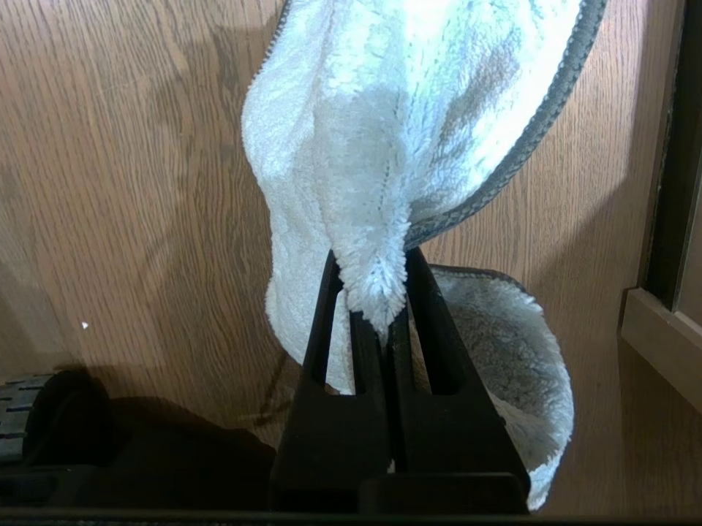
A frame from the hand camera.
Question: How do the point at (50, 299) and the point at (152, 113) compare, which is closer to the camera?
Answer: The point at (152, 113)

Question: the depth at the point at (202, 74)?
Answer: 40.8 cm

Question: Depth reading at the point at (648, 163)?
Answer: 47.9 cm

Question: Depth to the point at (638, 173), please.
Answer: 48.2 cm

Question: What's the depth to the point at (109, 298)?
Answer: 49.4 cm

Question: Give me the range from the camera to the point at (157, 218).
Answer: 46.0 cm

